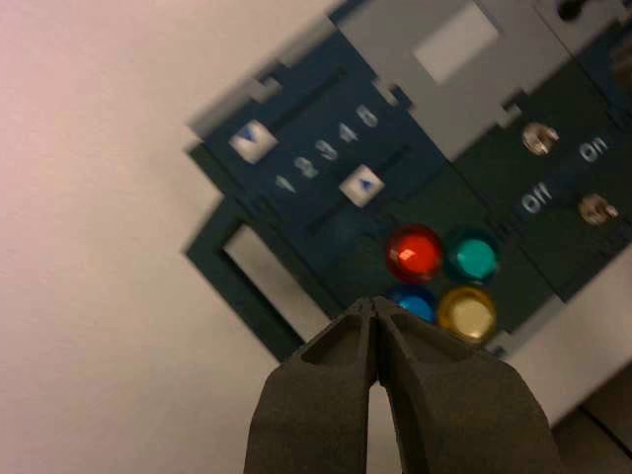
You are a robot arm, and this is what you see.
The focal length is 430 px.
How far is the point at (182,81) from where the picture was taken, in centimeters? 32.3 centimeters
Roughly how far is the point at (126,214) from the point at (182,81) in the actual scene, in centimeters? 10.7 centimeters
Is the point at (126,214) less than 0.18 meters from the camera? no
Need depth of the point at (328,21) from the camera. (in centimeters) 23.8 centimeters
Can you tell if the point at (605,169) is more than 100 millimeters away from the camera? yes
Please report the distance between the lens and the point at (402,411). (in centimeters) 10.5 centimeters
